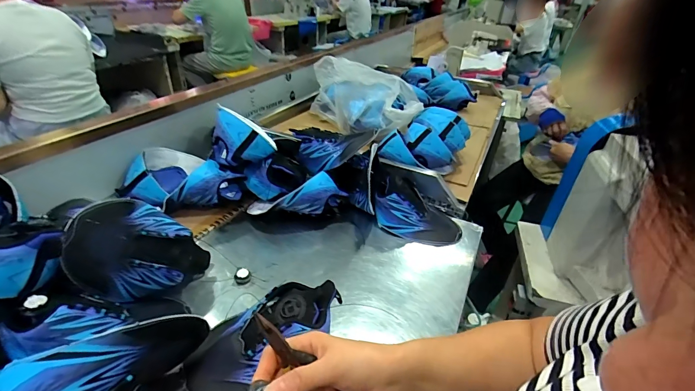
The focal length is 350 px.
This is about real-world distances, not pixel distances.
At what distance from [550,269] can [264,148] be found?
0.749 metres

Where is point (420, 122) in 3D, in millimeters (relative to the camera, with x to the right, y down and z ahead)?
(188, -187, 885)

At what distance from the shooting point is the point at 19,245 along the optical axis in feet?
1.291

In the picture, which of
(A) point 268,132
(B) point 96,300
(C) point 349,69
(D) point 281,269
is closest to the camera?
(B) point 96,300

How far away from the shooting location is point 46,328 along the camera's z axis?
387 mm

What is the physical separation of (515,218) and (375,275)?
1447mm

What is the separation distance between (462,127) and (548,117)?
28.05 inches

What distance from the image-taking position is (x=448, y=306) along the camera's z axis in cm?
57.9

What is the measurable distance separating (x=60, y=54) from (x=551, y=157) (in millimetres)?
2002

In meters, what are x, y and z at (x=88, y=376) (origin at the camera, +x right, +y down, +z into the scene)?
(-0.254, 0.178, 0.339)

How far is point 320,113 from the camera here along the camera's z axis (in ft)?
3.696

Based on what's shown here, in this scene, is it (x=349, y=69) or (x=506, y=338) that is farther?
(x=349, y=69)

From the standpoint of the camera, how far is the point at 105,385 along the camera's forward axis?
349 millimetres

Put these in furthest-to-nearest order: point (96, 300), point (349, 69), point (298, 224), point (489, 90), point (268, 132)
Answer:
point (489, 90), point (349, 69), point (268, 132), point (298, 224), point (96, 300)

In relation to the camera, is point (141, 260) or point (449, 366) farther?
point (141, 260)

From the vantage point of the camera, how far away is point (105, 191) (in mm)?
778

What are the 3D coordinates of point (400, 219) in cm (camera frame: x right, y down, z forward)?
(11.1, 5.0, 71.6)

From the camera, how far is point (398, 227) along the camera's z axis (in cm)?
71.6

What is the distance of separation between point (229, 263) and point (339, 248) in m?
0.205

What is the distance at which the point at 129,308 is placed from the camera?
0.514m

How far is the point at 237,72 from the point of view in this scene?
2664 millimetres

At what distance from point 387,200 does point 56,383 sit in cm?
55.9

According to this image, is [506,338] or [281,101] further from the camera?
[281,101]
